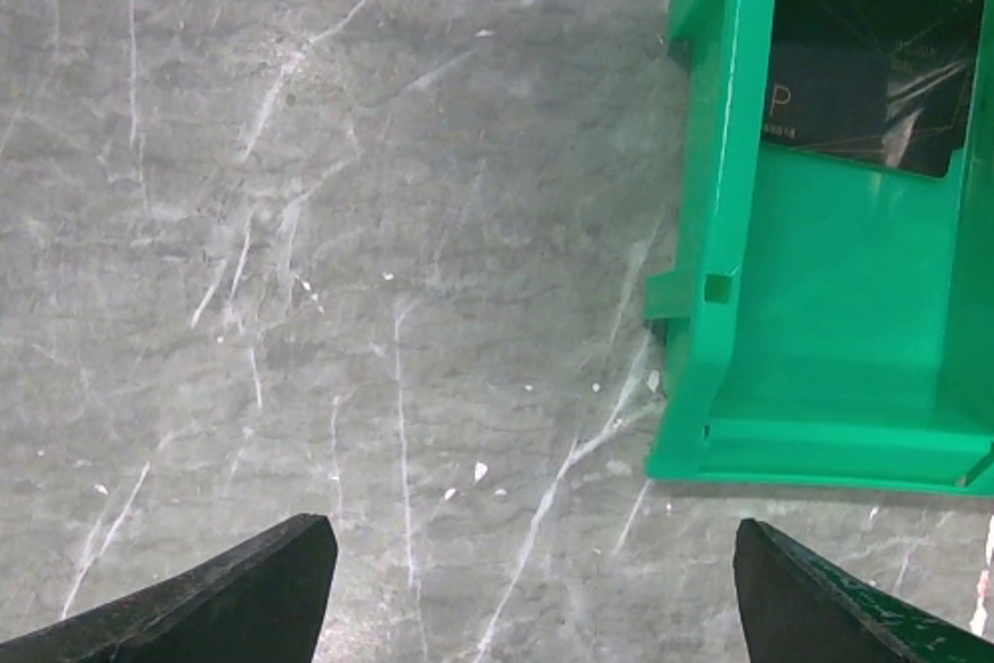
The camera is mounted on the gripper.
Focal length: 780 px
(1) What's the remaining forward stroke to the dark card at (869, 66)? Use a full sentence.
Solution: The forward distance from the fingertips along the tool axis to the dark card at (869, 66) is 179 mm.
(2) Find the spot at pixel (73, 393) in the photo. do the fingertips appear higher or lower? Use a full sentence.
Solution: In the photo, the fingertips appear lower than the spot at pixel (73, 393).
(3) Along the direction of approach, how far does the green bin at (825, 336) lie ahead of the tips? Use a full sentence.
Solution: Depth-wise, along the approach, the green bin at (825, 336) lies in front of the fingers by 123 mm.
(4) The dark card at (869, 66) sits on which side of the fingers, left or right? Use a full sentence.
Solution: To center on the dark card at (869, 66), the arm must translate right.
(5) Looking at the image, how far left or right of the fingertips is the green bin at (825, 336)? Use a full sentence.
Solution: To be in line with the green bin at (825, 336), the fingertips should slide 89 mm to the right.
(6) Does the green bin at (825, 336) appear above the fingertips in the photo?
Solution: Yes.
